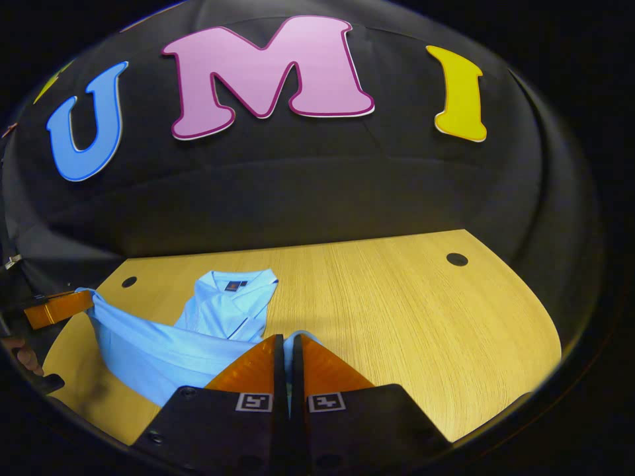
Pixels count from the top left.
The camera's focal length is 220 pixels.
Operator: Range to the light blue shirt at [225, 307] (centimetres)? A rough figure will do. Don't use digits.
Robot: Thirty-three centimetres
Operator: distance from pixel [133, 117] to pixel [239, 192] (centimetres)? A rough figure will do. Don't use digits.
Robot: Thirty centimetres
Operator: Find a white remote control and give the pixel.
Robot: Not in the image
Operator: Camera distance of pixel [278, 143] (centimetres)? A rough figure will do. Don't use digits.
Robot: Thirty-three centimetres
